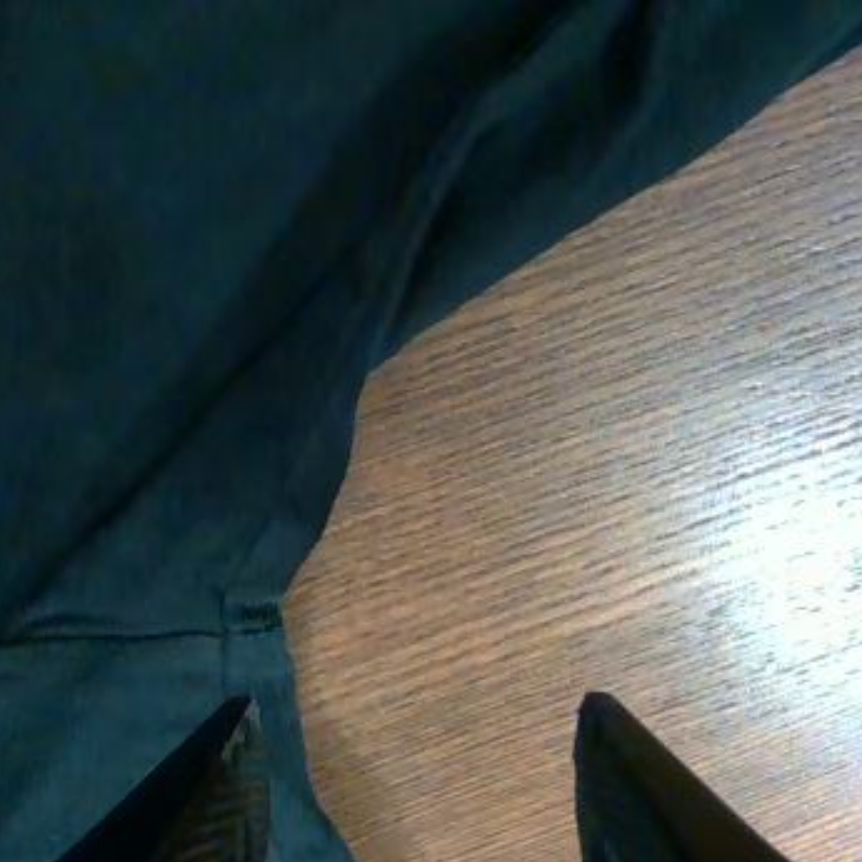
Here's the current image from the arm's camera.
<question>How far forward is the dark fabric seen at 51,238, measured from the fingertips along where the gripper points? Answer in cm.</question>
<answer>4 cm.</answer>
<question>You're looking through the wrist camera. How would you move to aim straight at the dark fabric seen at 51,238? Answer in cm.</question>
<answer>Left: 5 cm, up: 5 cm.</answer>
